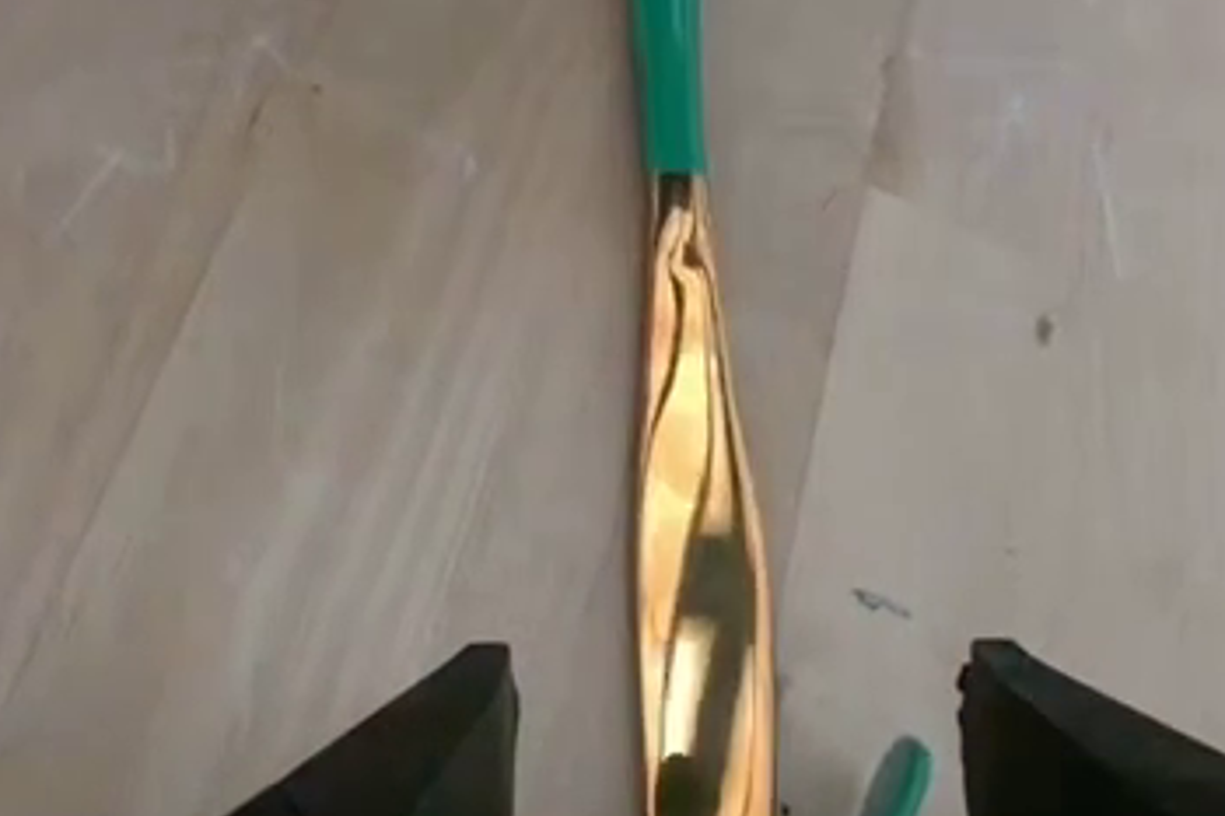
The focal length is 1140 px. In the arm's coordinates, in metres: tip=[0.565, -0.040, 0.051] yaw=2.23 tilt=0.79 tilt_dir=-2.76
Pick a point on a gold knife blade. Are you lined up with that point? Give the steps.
Gold knife blade: at (684, 618)
Spot straight below the gripper: (590, 774)
Gap right in the image: about 0.012 m
Gap up in the image: about 0.021 m
Image right, in the arm's axes = (cos(yaw), sin(yaw)) = (cos(2.23), sin(2.23)) = (-0.612, 0.790)
Image up, in the arm's axes = (-sin(yaw), cos(yaw)) = (-0.790, -0.612)
Move = gap right * image right + gap up * image up = 0.012 * (-0.612, 0.790) + 0.021 * (-0.790, -0.612) = (-0.024, -0.003) m
New position = tip + move = (0.565, -0.040) + (-0.024, -0.003) = (0.541, -0.043) m
Length of the move = sqrt((-0.024)^2 + (-0.003)^2) = 0.024 m
Lined up (within 0.02 m)? 0.024 >= 0.02, so no
